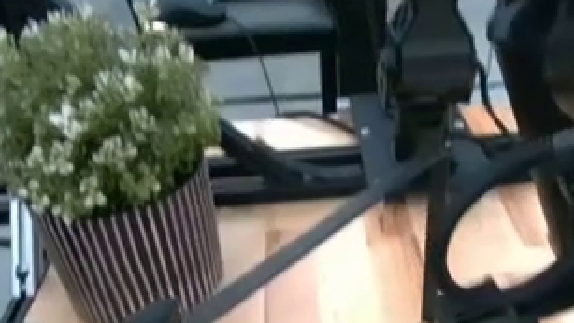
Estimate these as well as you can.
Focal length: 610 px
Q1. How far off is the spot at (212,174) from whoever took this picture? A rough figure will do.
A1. Maybe 64 centimeters.

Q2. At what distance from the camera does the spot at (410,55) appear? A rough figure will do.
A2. Approximately 52 centimeters.

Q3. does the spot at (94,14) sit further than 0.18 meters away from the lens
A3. Yes

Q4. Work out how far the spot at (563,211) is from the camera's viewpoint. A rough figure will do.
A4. Estimated at 24 centimeters.

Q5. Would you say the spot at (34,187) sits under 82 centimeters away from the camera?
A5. Yes

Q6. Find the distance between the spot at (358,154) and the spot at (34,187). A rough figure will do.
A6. Estimated: 34 centimeters.

